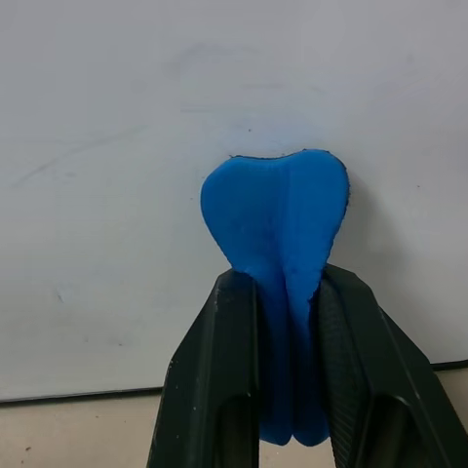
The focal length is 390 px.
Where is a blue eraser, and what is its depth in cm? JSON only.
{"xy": [274, 212], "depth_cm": 8.6}
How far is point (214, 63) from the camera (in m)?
0.086
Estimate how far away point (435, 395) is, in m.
0.061
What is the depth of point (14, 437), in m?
0.142
